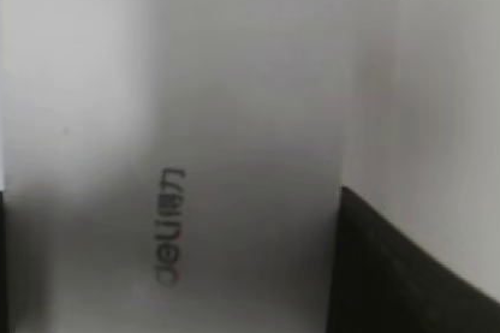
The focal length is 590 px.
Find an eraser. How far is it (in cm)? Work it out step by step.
Location: (170, 54)
Endpoints: (4, 126), (343, 126)
Apparent size = 343 - 4 = 339 px
Real size ≈ 6.1 cm
Depth = focal length × real size / apparent size = 590 × 6.1 / 339 = 10.6 cm
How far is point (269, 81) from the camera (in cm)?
10.3
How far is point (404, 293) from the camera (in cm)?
8.1
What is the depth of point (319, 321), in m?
0.11
